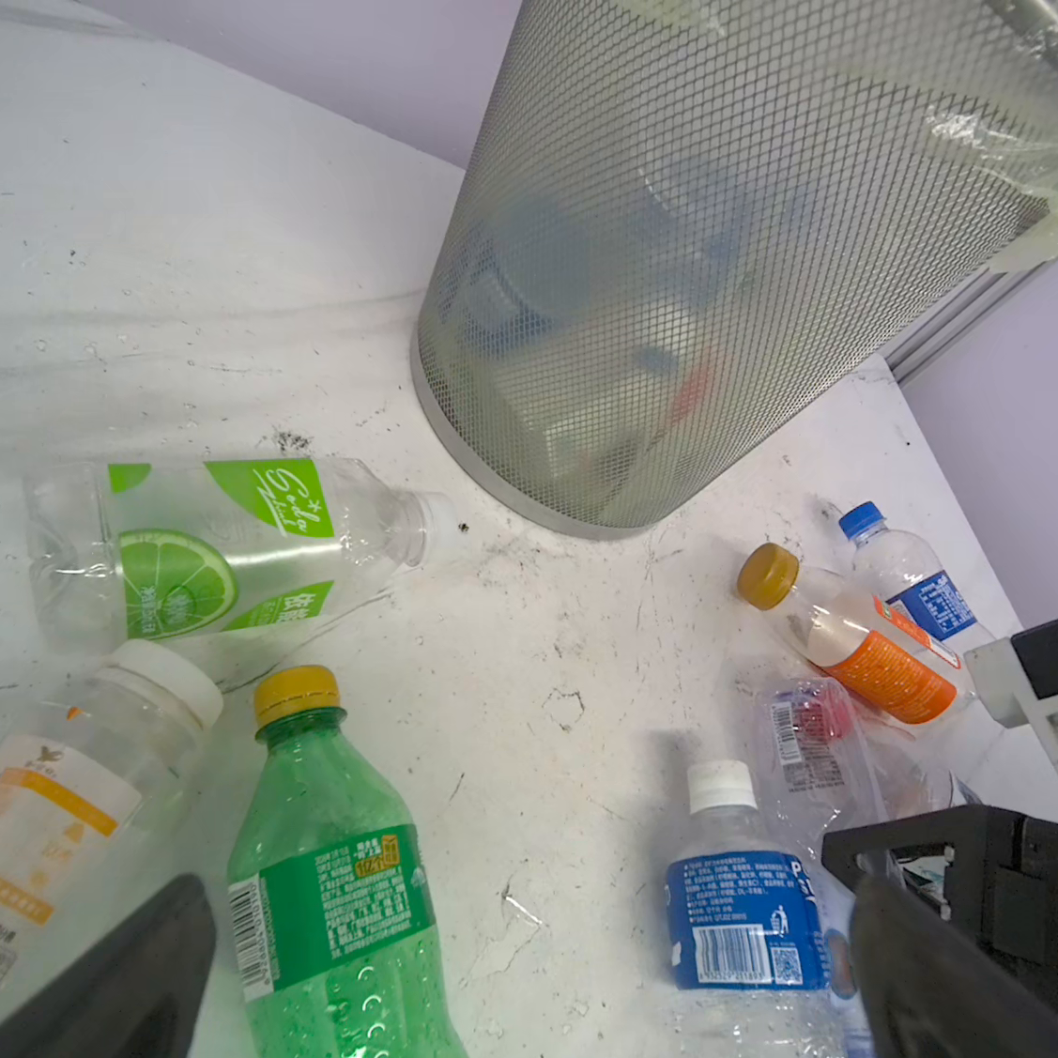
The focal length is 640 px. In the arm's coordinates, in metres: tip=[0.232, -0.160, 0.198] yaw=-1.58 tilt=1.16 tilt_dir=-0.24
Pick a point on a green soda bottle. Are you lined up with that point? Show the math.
Green soda bottle: at (338, 944)
Spot straight below the gripper: (332, 987)
Error right in the picture ≈ -0.001 m
Error up in the picture ≈ 0.009 m
Picture right, in the arm's axes = (cos(yaw), sin(yaw)) = (cos(-1.58), sin(-1.58)) = (-0.009, -1.000)
Picture up, in the arm's axes = (-sin(yaw), cos(yaw)) = (1.000, -0.009)
Move = error right * picture right + error up * picture up = -0.001 * (-0.009, -1.000) + 0.009 * (1.000, -0.009) = (0.009, 0.001) m
New position = tip + move = (0.232, -0.160) + (0.009, 0.001) = (0.241, -0.159) m
Distance to move = sqrt(0.009^2 + 0.001^2) = 0.009 m
Lined up (within 0.02 m)? 0.009 < 0.02, so yes
